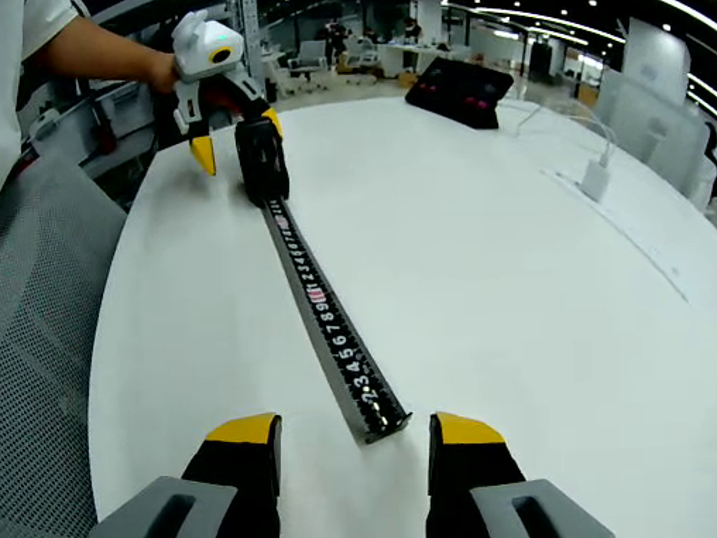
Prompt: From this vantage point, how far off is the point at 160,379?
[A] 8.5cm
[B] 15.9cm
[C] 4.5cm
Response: B

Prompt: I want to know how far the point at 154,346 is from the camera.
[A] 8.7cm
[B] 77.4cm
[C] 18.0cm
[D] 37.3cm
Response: C

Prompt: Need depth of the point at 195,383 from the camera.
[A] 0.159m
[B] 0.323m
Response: A

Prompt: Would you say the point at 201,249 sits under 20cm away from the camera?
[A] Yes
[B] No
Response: B

